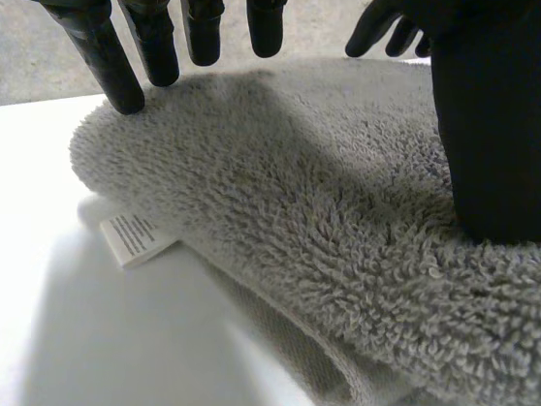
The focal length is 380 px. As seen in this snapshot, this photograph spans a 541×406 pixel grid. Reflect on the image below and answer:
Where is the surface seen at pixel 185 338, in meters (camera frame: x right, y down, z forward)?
(-0.052, 0.083, 0.233)

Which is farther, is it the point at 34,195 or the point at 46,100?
the point at 46,100

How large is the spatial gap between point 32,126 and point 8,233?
215mm

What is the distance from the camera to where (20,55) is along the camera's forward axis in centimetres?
51.7

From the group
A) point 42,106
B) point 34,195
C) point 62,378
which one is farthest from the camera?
point 42,106

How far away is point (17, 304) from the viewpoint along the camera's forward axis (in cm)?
24.8

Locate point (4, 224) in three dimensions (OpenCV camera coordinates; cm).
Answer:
(-21.1, 1.7, 30.5)

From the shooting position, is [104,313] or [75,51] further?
[75,51]

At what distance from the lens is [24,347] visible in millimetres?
226

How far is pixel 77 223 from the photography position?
312 millimetres

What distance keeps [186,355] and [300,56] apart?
59.5 centimetres

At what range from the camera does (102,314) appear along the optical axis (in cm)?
24.4

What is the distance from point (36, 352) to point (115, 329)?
4.4 cm

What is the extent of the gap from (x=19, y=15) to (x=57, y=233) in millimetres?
371

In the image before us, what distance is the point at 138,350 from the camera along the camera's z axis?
0.226 metres

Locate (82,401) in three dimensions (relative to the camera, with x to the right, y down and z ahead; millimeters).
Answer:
(-99, 105, 202)

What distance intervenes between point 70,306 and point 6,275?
5.9 centimetres

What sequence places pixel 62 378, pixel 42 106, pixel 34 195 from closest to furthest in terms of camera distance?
pixel 62 378, pixel 34 195, pixel 42 106

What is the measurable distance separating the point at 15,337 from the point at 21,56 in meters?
0.441

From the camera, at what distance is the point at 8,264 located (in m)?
0.274

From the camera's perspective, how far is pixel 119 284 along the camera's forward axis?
0.863ft

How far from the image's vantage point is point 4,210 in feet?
1.043

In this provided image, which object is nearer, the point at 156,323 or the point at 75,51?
the point at 156,323
